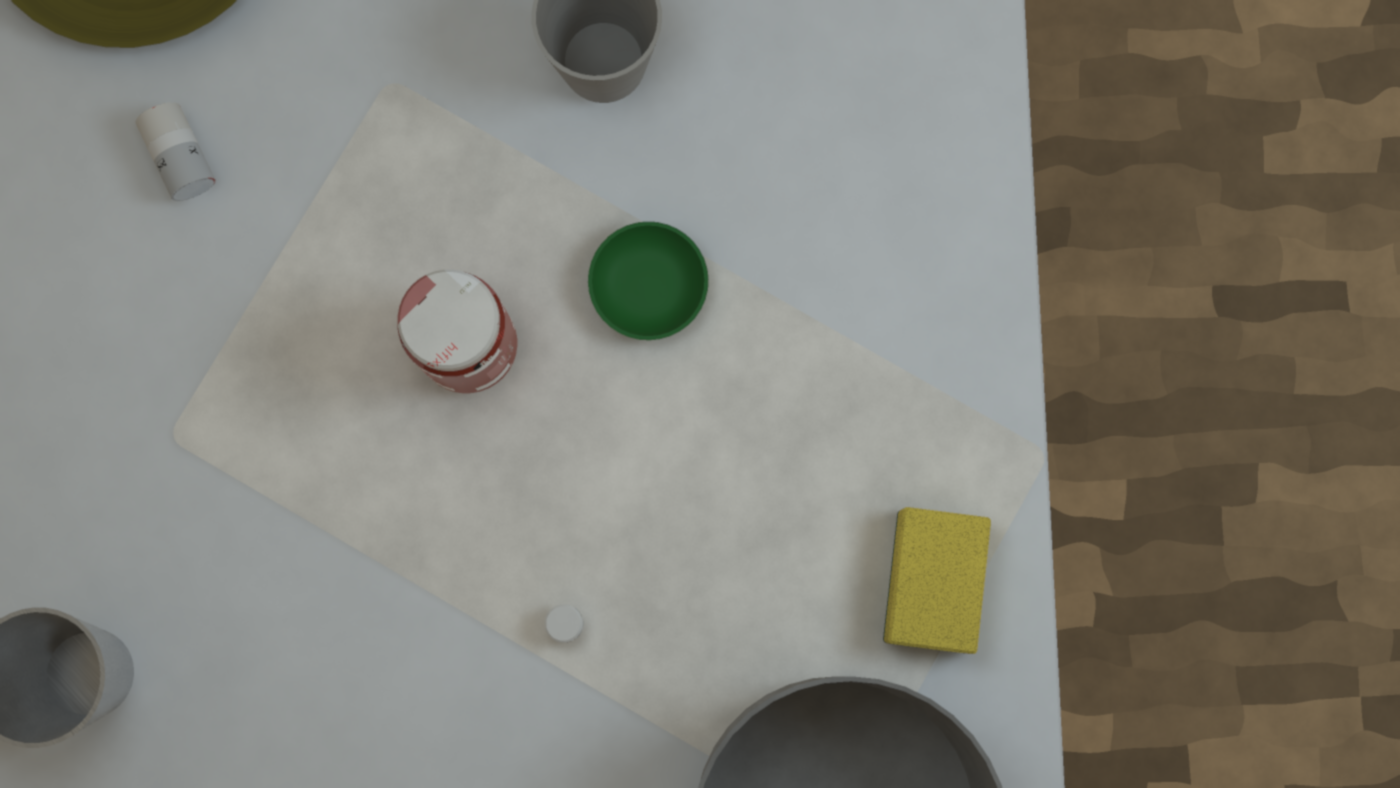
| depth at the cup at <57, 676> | 128 centimeters. |
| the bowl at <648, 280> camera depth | 131 centimeters. |
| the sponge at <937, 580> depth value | 126 centimeters. |
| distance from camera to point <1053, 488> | 194 centimeters. |
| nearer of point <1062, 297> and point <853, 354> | Point <853, 354>. |
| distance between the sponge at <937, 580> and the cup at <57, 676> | 60 centimeters. |
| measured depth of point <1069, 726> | 191 centimeters. |
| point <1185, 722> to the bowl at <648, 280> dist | 90 centimeters. |
